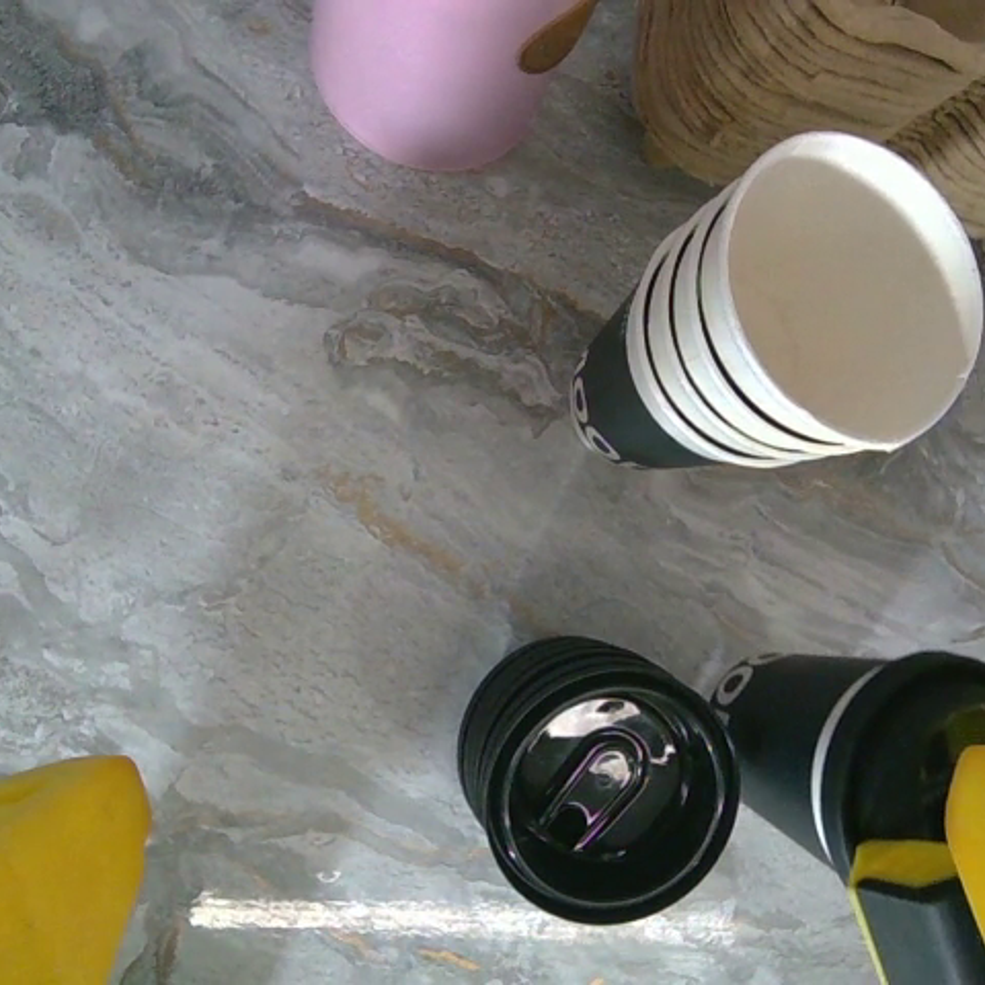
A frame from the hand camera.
Q1. What depth does the camera see the pink cup at (x=419, y=76) at in cm?
A1. The pink cup at (x=419, y=76) has a depth from the camera of 29.6 centimeters.

Q2. Could you tell me whether the black lid at (x=600, y=780) would fit into a gap 5.6 centimeters wide? Reply YES or NO.
A2. NO

Q3. How far does the black lid at (x=600, y=780) lie from the point of view of this shot in cm?
A3. From the look of it, the black lid at (x=600, y=780) is 28.7 centimeters from the camera.

